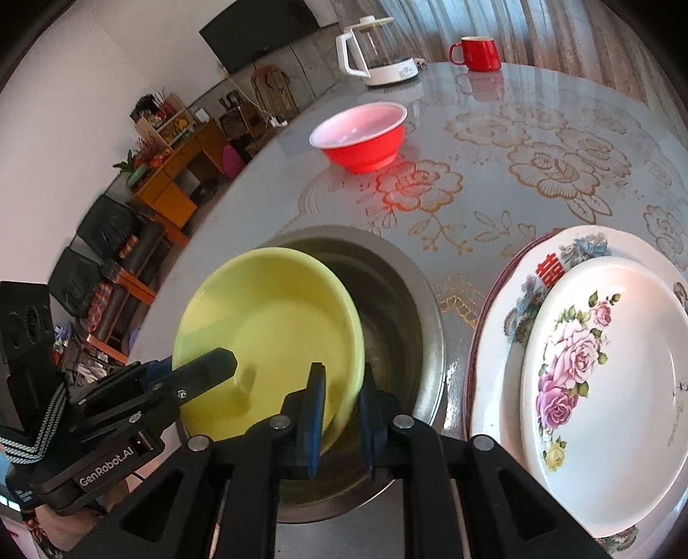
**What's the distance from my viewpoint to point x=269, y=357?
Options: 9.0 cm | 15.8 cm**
15.8 cm

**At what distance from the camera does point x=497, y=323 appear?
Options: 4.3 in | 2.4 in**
4.3 in

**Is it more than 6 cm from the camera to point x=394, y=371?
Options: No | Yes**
Yes

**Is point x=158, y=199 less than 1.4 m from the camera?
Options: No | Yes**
No

